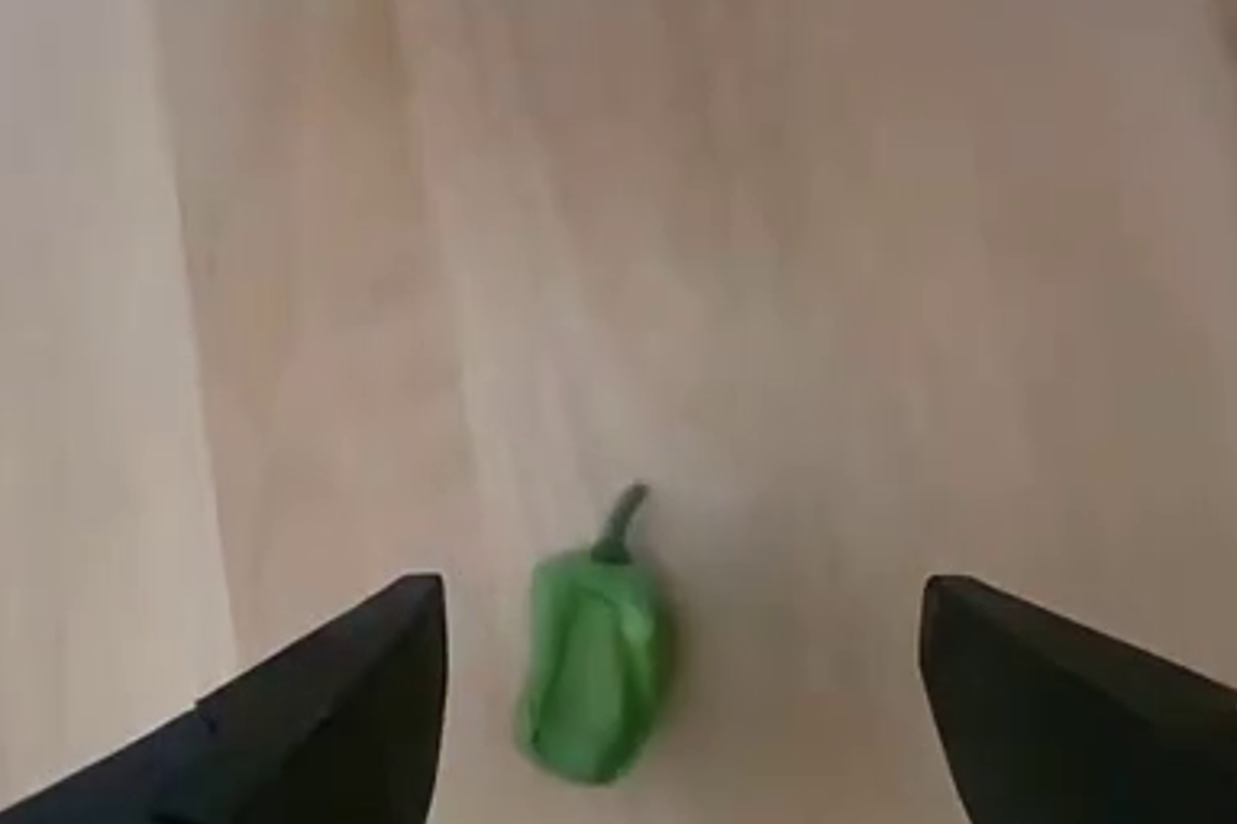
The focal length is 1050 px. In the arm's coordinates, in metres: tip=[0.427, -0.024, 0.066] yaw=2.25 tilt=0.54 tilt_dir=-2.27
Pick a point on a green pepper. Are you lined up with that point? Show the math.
Green pepper: at (599, 660)
Where the gripper would land: (707, 643)
Offset right in the picture ≈ -0.015 m
Offset up in the picture ≈ -0.003 m
Picture right, in the arm's axes = (cos(yaw), sin(yaw)) = (cos(2.25), sin(2.25)) = (-0.628, 0.778)
Picture up, in the arm's axes = (-sin(yaw), cos(yaw)) = (-0.778, -0.628)
Move = offset right × picture right + offset up × picture up = -0.015 × (-0.628, 0.778) + (-0.003) × (-0.778, -0.628) = (0.012, -0.010) m
New position = tip + move = (0.427, -0.024) + (0.012, -0.010) = (0.439, -0.034) m
Length of the move = √(0.012² + (-0.010)²) = 0.016 m
Lined up (within 0.02 m)? 0.016 < 0.02, so yes
